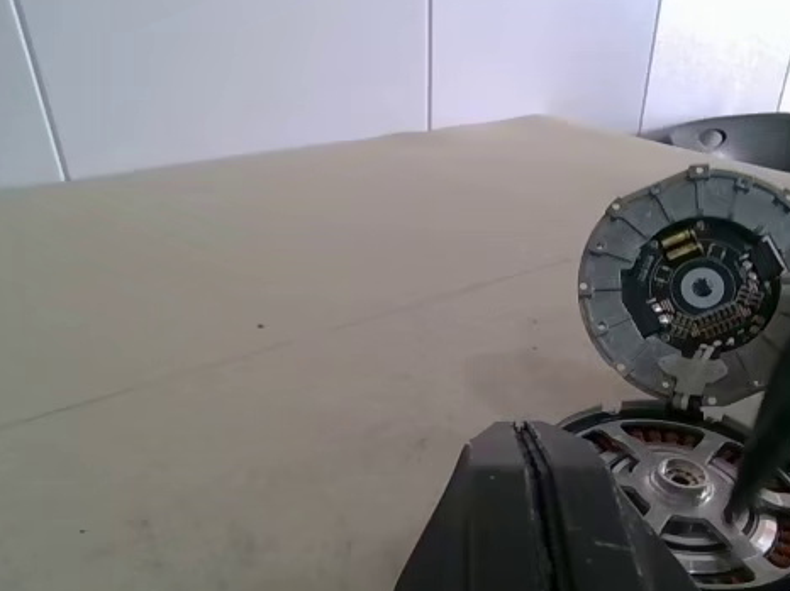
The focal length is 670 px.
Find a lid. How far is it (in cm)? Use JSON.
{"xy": [706, 265], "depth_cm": 19.9}
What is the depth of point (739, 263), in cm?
19.7
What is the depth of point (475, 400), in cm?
28.2
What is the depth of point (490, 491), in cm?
7.3
